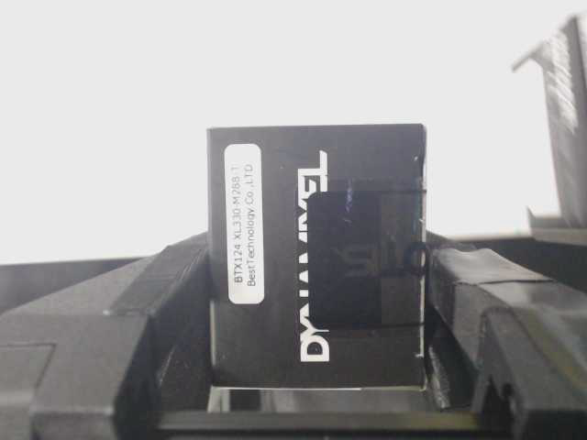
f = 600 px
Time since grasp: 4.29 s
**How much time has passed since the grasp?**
4.29 s have passed since the grasp.

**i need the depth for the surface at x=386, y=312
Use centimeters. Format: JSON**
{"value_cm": 13.5}

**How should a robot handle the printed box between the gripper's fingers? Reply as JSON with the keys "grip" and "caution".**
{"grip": "hold it by its two opposite sides with gentle, even pressure", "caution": "avoid squeezing hard enough to crush the box"}

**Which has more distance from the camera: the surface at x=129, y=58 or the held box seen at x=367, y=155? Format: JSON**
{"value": "surface at x=129, y=58"}

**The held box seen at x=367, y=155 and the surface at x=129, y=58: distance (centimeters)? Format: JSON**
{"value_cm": 12.2}

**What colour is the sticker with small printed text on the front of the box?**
The sticker is white.

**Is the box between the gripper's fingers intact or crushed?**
Intact

